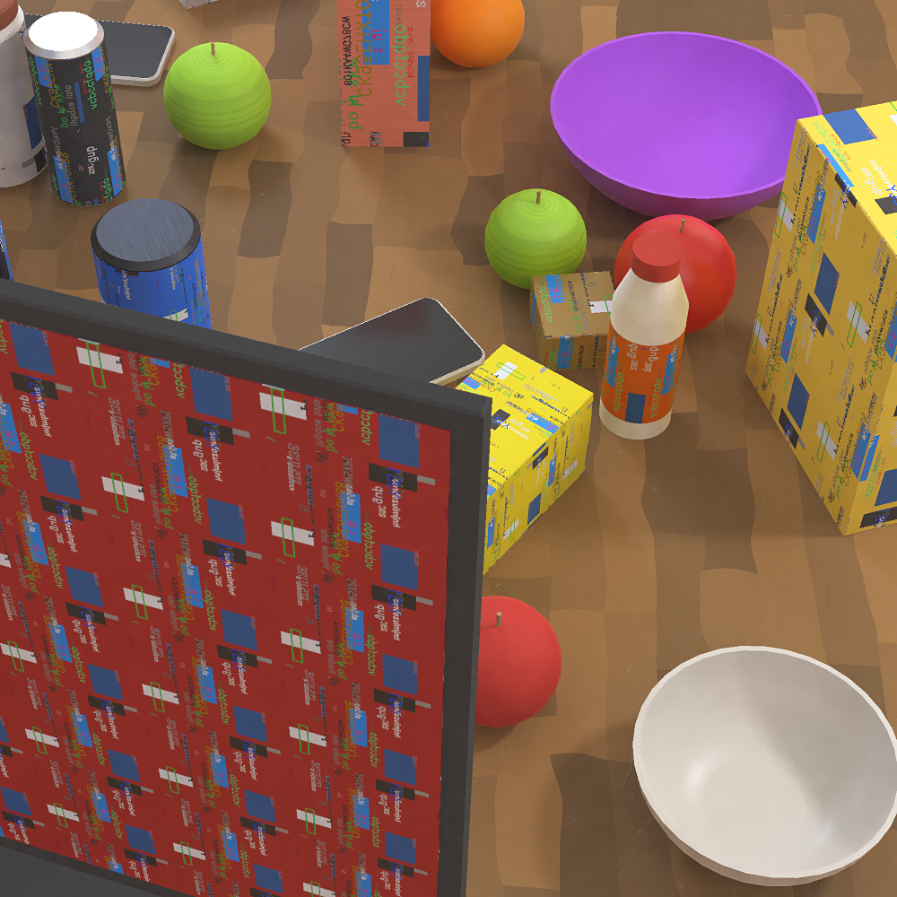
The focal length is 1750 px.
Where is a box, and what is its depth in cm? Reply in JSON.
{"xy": [571, 318], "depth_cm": 114.0}
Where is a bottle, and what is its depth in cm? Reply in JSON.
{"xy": [645, 340], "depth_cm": 104.7}
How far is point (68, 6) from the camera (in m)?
1.421
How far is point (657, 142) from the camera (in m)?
1.310
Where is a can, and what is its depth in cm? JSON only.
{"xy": [75, 108], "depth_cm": 118.4}
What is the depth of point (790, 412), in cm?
109.7
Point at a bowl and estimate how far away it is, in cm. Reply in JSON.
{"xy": [766, 765], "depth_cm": 94.7}
